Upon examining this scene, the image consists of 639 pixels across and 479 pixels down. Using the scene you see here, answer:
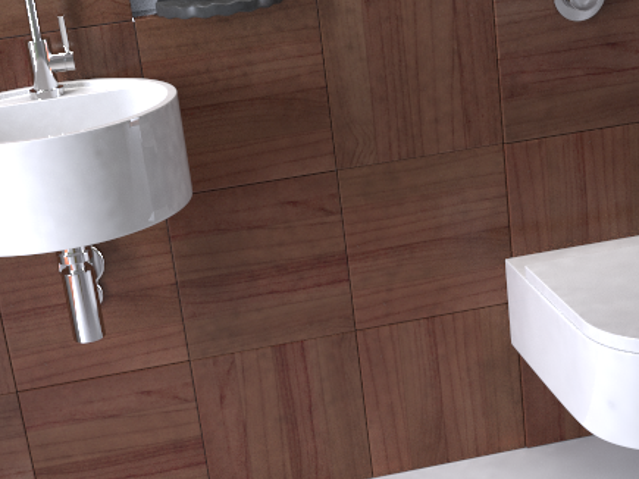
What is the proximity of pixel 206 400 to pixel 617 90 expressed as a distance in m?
0.96

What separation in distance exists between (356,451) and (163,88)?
86 cm

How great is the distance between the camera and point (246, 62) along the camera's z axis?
227 centimetres

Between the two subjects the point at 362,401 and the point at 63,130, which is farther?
the point at 362,401

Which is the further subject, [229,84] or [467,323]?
[467,323]

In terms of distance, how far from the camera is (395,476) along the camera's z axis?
256 centimetres

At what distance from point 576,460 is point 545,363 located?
0.32 metres

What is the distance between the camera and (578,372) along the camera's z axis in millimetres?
2147

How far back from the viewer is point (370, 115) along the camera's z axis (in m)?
2.34

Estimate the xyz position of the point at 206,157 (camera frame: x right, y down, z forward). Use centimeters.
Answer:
(-20, -14, 231)

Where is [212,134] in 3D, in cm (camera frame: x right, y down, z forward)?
(-19, -18, 230)

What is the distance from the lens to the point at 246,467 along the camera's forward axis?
2511 mm

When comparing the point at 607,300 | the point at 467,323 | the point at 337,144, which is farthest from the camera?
the point at 467,323

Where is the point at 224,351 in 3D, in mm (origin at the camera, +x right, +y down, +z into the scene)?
(-177, 209, 2430)

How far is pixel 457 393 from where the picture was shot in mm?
2542

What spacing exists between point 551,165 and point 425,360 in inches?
17.5

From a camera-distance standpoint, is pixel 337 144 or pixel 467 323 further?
pixel 467 323

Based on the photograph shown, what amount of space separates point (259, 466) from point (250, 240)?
459mm

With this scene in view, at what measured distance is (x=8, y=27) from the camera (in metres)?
2.19

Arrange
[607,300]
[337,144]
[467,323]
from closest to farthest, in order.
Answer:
[607,300]
[337,144]
[467,323]

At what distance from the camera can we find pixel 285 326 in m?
2.44

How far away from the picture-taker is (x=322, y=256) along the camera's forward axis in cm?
241

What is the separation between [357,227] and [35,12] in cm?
69
